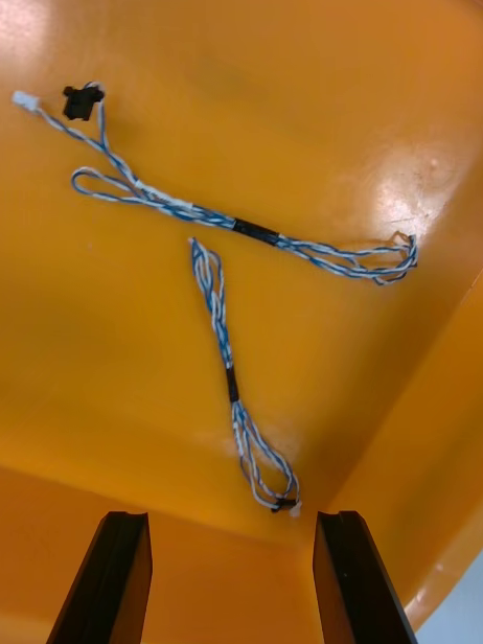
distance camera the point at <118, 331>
That's 186 mm.

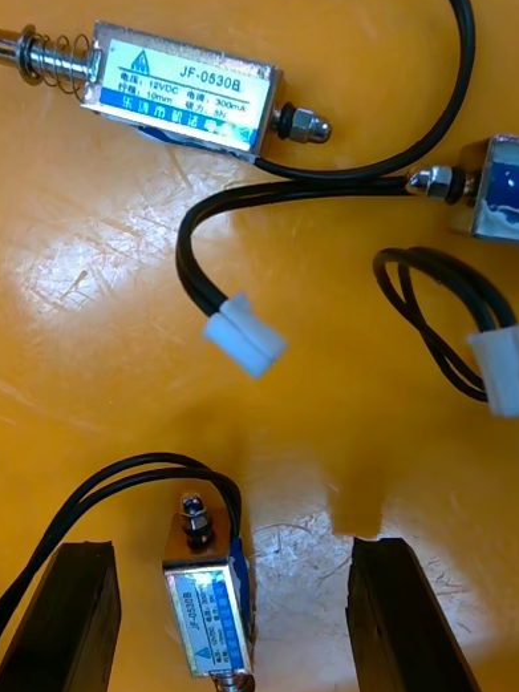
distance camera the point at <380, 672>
That's 86 mm.

